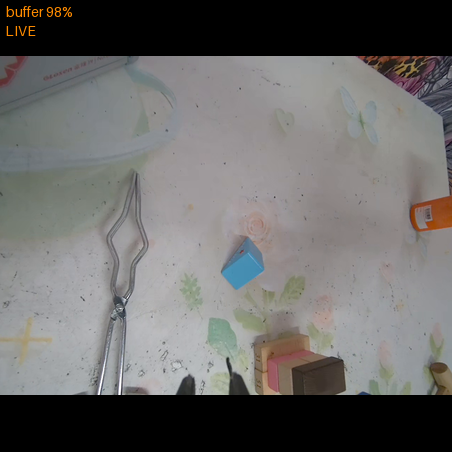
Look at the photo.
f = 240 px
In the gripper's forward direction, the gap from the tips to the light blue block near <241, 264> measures 16.3 cm.
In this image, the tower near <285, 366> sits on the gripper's right.
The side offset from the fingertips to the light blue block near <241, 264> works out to 3.3 cm right.
